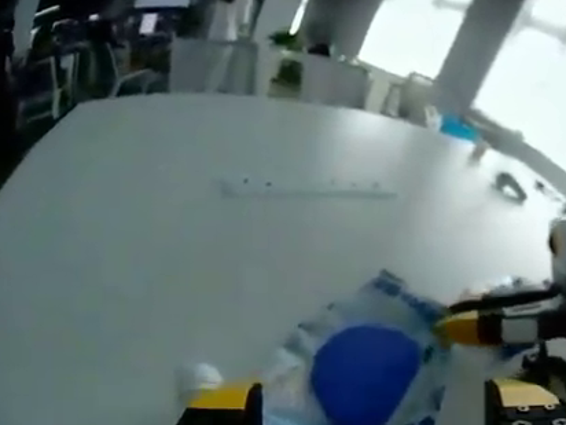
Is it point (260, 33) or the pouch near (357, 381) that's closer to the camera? pouch near (357, 381)
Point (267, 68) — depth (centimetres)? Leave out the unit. 283.1
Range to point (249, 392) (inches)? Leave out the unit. 3.7
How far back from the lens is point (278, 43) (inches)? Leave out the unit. 120.4
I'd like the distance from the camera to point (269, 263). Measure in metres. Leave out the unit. 0.298
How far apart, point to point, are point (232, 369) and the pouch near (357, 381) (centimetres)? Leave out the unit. 9.6
